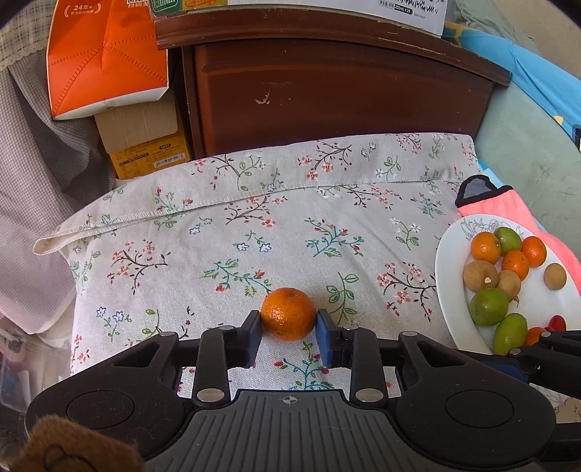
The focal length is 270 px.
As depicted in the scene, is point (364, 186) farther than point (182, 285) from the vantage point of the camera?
Yes

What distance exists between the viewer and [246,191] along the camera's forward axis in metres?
0.25

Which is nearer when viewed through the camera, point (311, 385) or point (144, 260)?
point (311, 385)

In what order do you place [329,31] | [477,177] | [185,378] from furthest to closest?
[477,177], [329,31], [185,378]

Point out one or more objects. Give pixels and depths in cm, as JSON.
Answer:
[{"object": "flowered cloth", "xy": [276, 232], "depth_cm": 22.6}, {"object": "wooden cabinet", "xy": [327, 94], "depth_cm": 25.1}]

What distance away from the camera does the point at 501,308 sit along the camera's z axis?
0.15 m

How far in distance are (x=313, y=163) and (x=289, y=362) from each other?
0.19 m

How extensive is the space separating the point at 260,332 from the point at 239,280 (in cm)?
6.4

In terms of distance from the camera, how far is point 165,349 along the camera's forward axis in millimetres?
84

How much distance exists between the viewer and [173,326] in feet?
0.55

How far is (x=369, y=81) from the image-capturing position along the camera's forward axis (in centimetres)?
24.7

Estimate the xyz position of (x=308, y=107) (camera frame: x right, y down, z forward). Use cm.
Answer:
(1.8, -15.2, 25.8)

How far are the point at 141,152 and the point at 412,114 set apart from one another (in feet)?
1.30

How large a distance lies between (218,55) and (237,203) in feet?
0.48

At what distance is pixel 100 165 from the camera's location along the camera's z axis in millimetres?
346

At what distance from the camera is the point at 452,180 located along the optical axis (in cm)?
32.2

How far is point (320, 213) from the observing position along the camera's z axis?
0.804 ft

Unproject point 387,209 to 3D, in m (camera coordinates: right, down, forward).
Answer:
(0.095, -0.041, 0.256)
